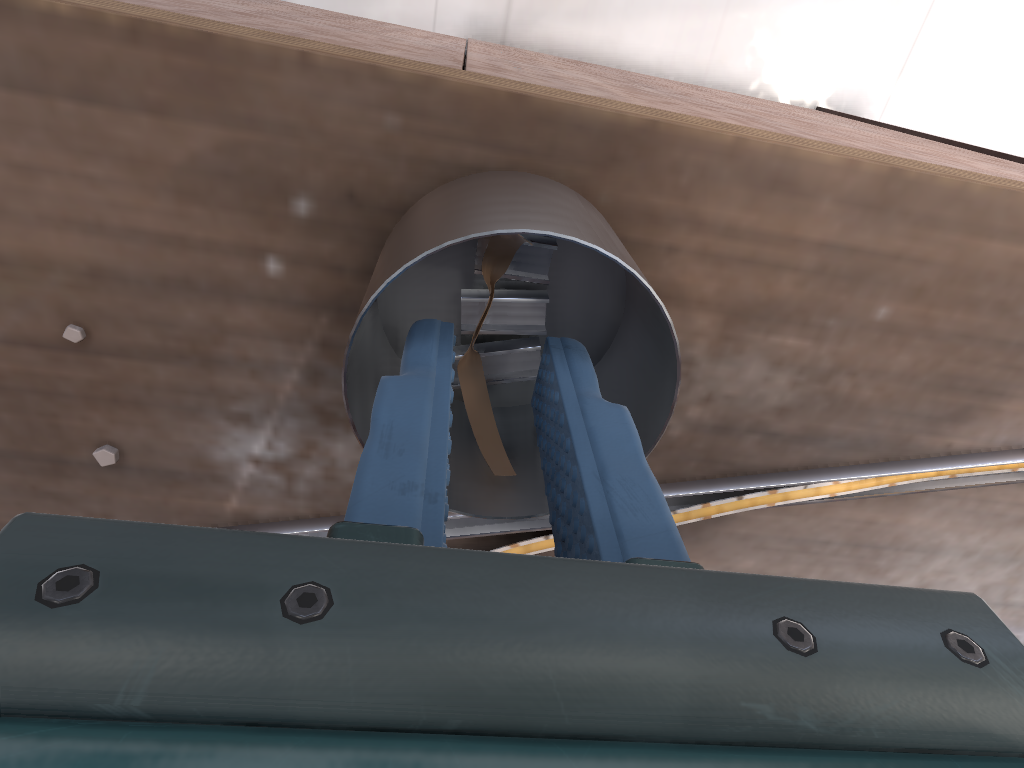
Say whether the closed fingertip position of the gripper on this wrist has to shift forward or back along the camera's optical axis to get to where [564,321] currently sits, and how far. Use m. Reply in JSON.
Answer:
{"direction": "forward", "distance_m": 0.040}

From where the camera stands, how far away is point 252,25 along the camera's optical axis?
348 millimetres

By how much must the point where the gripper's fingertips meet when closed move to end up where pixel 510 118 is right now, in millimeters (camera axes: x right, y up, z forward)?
(4, 66, 9)

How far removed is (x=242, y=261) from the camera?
0.582 ft

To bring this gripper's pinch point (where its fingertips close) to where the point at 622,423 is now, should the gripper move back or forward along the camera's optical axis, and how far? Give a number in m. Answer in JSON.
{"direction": "back", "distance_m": 0.034}

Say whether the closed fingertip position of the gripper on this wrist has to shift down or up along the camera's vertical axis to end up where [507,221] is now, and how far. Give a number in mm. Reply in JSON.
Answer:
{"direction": "up", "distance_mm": 29}

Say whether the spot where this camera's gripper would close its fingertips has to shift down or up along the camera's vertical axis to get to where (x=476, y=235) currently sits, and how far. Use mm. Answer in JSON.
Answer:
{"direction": "up", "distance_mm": 25}

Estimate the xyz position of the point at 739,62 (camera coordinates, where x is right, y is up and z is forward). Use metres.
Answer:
(0.385, 0.545, 1.015)

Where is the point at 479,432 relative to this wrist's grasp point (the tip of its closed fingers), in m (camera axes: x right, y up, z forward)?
(-0.005, -0.020, 0.027)

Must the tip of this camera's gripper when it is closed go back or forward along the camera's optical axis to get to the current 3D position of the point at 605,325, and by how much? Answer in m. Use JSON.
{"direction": "forward", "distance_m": 0.042}

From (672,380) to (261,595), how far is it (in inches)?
4.38

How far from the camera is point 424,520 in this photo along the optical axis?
8.7 cm

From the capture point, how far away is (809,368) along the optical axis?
0.209 meters

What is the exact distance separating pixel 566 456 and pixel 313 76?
11.8cm

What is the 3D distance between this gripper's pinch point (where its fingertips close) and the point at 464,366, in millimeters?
34

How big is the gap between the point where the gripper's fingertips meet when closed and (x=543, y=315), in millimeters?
40

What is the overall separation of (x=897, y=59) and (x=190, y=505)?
1272mm

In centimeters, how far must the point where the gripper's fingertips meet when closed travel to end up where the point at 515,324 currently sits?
3.8

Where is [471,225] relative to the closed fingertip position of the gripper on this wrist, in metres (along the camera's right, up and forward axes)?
(-0.004, 0.028, -0.026)

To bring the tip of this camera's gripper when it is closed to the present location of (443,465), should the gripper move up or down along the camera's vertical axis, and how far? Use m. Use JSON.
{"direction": "down", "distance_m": 0.019}
